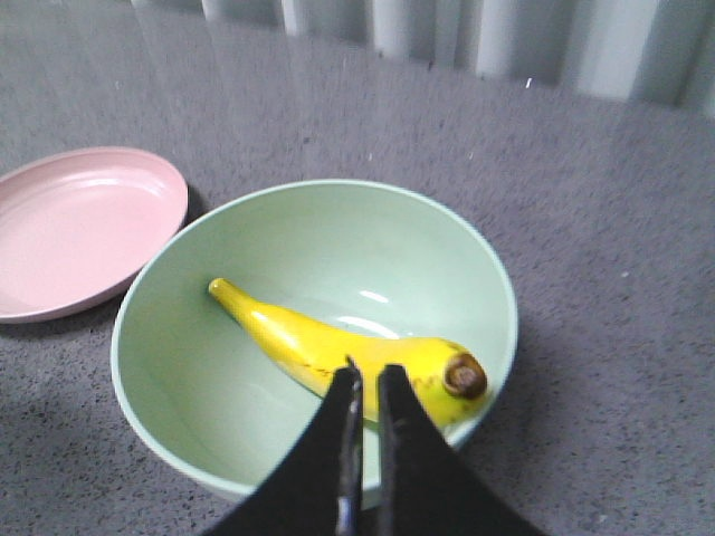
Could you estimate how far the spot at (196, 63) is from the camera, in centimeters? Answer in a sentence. Relative to the camera, the spot at (196, 63) sits at a depth of 68.4cm.
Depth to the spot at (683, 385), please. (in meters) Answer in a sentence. Relative to the camera, the spot at (683, 385) sits at a depth of 0.332m.
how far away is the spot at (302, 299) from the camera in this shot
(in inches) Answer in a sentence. The estimated depth of the spot at (302, 299) from the camera is 14.1in.
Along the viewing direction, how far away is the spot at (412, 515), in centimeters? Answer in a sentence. Along the camera's viewing axis, the spot at (412, 515) is 6.5cm out.
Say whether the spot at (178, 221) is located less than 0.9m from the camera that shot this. Yes
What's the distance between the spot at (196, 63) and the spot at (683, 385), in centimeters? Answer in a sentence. In the real scene, the spot at (196, 63) and the spot at (683, 385) are separated by 62.0cm, point to point.
